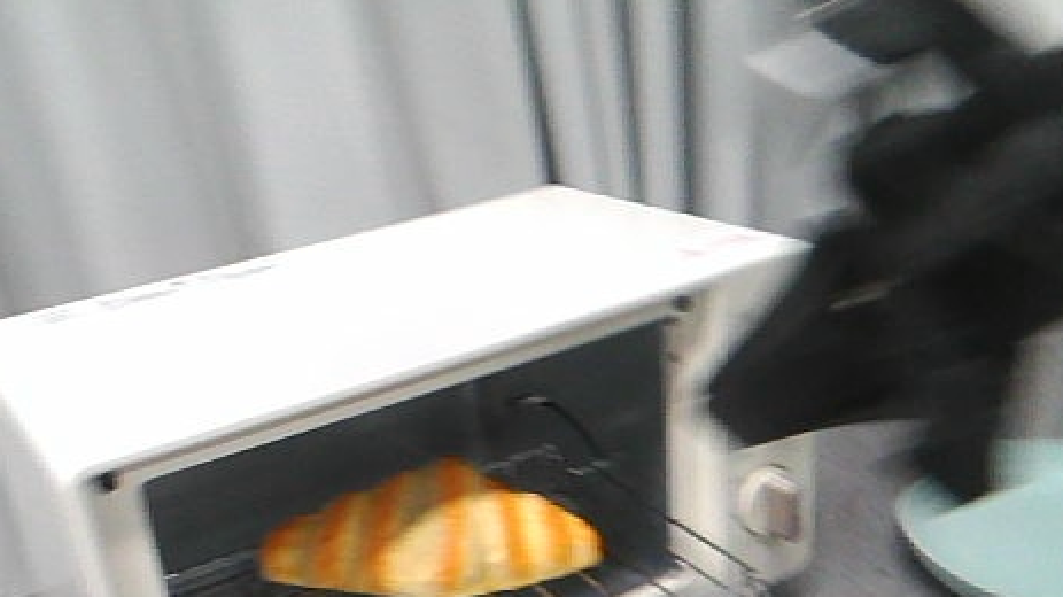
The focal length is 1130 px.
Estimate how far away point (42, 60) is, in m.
0.61
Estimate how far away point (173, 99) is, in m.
0.67
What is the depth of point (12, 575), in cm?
69.8
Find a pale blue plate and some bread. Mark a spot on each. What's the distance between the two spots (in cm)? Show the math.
Pale blue plate: at (1061, 554), depth ≈ 62.4 cm
Bread: at (439, 533), depth ≈ 49.3 cm
Gap in the image plane ≈ 34.1 cm
Depth gap = 62.4 - 49.3 = 13.1 cm
Distance = √(gap in the image plane² + depth gap²) = √(34.1² + 13.1²) = 36.5 cm
